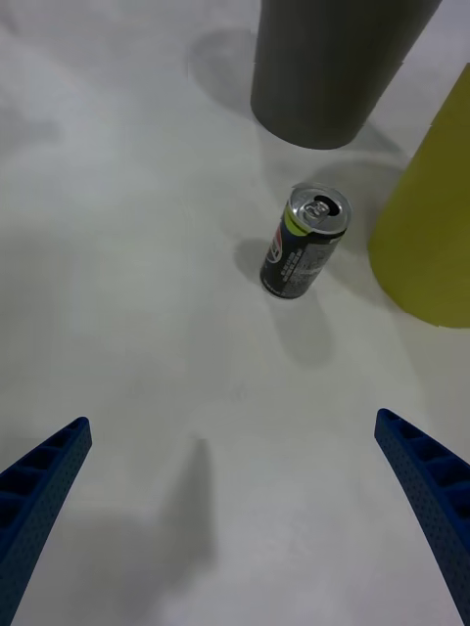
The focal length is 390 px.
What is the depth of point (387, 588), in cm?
27.4
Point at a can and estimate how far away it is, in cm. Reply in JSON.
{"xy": [304, 241], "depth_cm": 29.9}
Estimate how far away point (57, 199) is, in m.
0.379
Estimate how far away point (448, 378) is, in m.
0.369
